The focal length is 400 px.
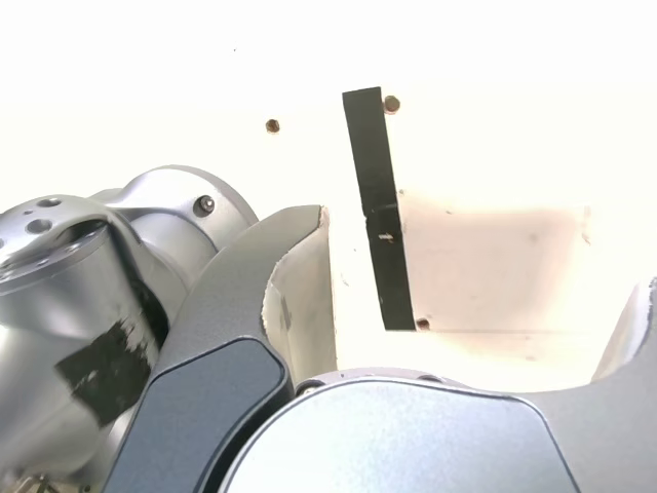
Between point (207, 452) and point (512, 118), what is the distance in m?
0.189

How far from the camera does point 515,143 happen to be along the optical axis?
191mm

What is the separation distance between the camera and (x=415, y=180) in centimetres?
21.2

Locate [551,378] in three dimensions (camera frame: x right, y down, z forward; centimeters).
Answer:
(14.3, 8.3, 25.0)

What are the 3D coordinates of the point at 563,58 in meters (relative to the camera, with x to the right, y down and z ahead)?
(0.102, -0.081, 0.171)

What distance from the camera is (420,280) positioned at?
0.240 metres

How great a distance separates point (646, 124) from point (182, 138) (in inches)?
9.15

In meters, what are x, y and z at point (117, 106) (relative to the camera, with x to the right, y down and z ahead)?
(-0.122, -0.083, 0.234)

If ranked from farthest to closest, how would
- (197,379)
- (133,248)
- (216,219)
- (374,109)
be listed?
(216,219), (374,109), (133,248), (197,379)

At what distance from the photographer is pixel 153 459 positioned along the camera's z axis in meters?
0.058

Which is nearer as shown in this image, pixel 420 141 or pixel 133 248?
pixel 133 248

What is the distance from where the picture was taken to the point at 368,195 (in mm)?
222

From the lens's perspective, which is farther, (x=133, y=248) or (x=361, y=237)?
(x=361, y=237)

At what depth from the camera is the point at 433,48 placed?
181 millimetres

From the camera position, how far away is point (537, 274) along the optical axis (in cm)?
22.0

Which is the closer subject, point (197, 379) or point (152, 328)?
point (197, 379)

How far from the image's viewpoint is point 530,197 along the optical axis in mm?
201

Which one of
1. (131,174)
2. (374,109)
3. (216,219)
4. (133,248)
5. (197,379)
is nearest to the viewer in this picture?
(197,379)

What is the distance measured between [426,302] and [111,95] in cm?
22.4

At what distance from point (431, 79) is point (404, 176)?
4.9 centimetres

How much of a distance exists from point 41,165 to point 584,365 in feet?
1.220

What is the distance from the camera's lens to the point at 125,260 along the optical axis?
0.569 feet

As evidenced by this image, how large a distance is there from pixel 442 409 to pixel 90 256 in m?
0.149
